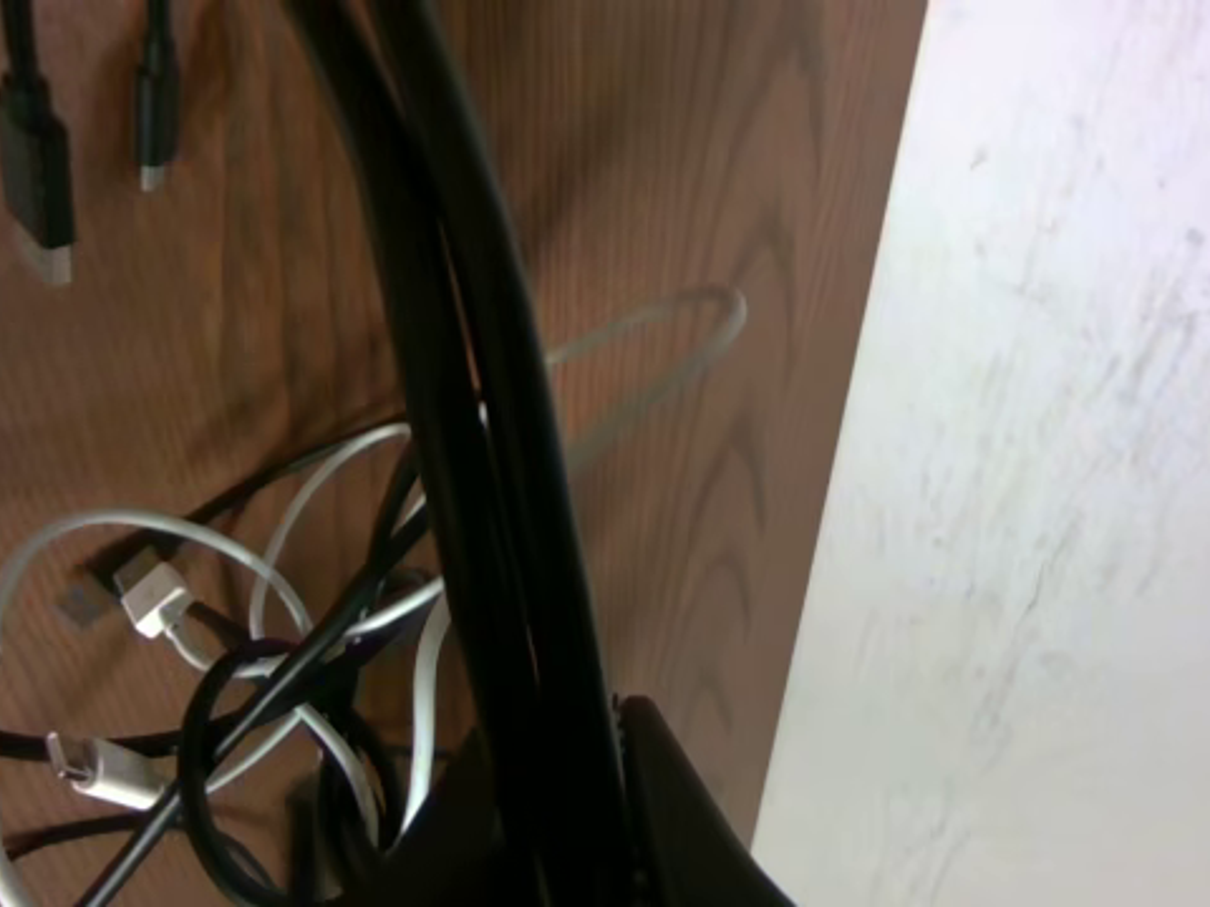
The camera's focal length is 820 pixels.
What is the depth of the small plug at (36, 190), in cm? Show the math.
True size ≈ 4.8 cm
Endpoints: (25, 77), (46, 280)
Apparent size = √((46 - 25)² + (280 - 77)²) = 204 px
Distance = focal length · true size / apparent size = 820 · 4.8 / 204 = 19.3 cm
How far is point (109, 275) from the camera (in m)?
0.217
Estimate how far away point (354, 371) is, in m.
0.278
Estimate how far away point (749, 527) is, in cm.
50.3
